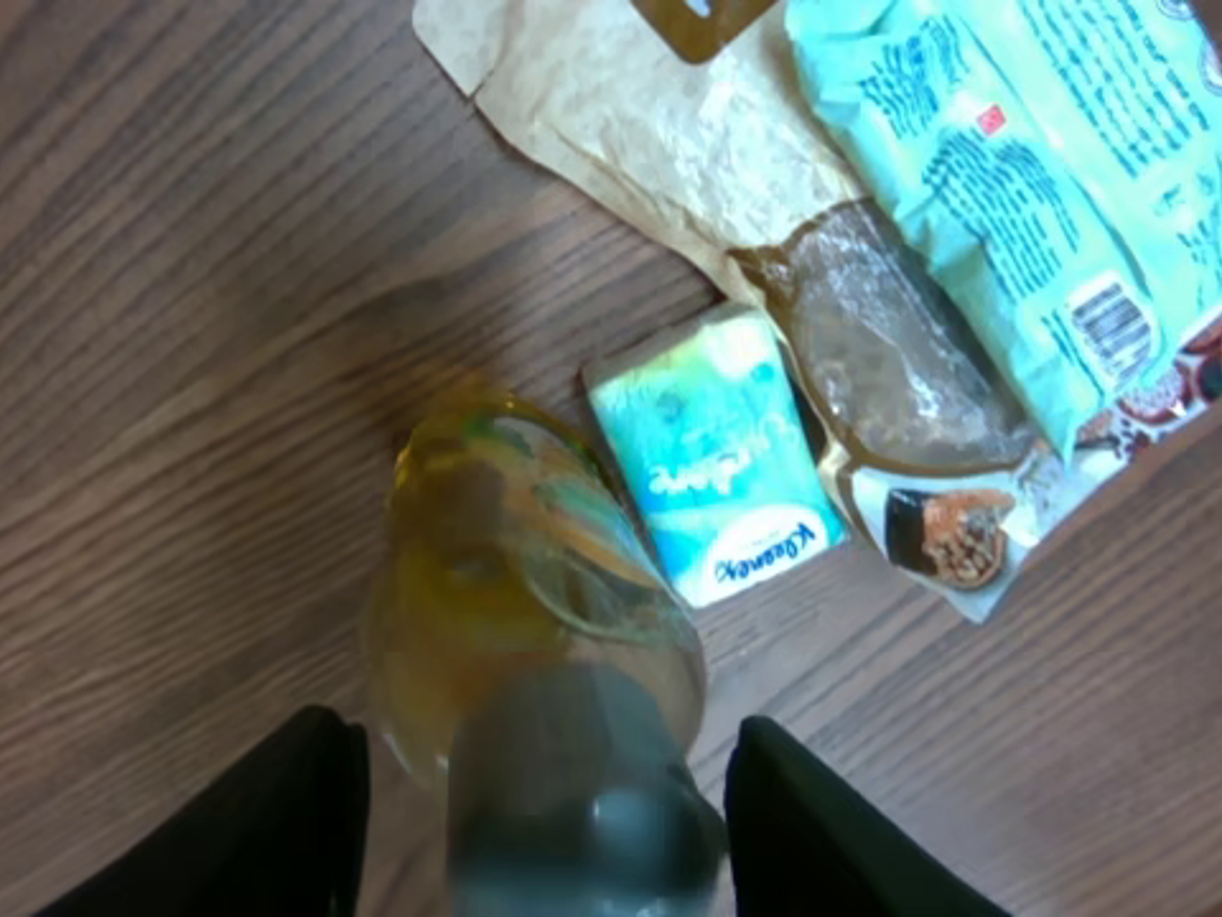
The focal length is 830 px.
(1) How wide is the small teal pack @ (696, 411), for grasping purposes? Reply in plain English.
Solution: Best guess: 4.8cm.
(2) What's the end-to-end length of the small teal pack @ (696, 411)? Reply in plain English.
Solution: Looks like 7.5cm.
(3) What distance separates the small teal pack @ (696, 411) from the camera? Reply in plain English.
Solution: It's about 21.6cm away.
